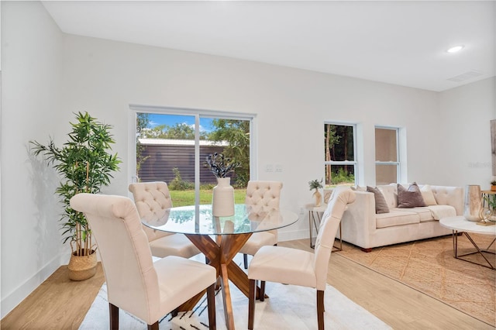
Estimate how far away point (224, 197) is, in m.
2.17
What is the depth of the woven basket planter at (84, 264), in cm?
247.1
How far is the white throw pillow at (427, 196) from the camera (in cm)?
417.6
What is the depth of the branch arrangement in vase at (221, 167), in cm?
220.0
